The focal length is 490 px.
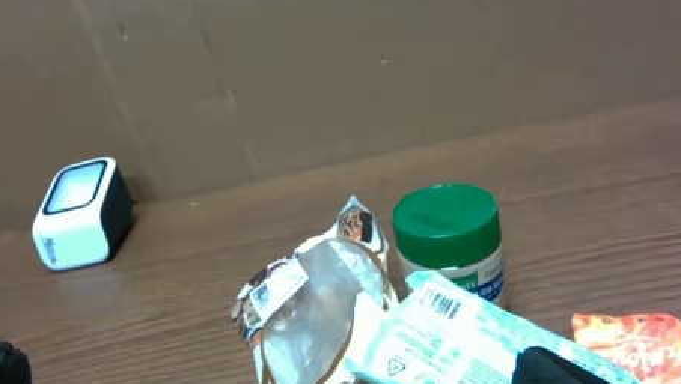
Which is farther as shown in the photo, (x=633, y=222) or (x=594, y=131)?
(x=594, y=131)

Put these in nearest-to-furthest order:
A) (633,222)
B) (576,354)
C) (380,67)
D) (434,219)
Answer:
(576,354)
(434,219)
(633,222)
(380,67)

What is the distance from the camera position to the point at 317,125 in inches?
24.53

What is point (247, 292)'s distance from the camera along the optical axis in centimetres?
39.6

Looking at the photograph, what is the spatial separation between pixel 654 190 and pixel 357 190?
0.271 m

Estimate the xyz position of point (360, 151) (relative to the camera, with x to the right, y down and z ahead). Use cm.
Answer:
(2.4, -5.2, 63.8)

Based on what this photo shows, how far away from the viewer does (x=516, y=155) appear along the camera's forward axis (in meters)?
0.551

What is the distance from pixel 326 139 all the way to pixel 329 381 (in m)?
0.398

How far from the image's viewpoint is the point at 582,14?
0.555m

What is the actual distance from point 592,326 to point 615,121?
351mm

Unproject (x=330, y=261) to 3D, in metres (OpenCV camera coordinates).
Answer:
(-0.008, 0.053, 0.375)

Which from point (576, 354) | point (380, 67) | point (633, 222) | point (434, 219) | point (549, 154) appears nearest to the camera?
point (576, 354)

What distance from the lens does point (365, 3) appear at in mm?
552

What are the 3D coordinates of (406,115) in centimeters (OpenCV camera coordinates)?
(7.8, -9.4, 61.4)

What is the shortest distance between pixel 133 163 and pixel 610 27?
1.977 feet

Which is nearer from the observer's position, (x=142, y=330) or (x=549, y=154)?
(x=142, y=330)

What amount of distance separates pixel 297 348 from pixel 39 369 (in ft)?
0.798

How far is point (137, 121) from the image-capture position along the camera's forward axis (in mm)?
627

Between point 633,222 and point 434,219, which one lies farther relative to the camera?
point 633,222

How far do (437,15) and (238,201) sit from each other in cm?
31.8

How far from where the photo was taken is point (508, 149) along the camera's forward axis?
1.858ft

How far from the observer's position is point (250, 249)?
498 mm

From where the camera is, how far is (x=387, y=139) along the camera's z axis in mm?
630
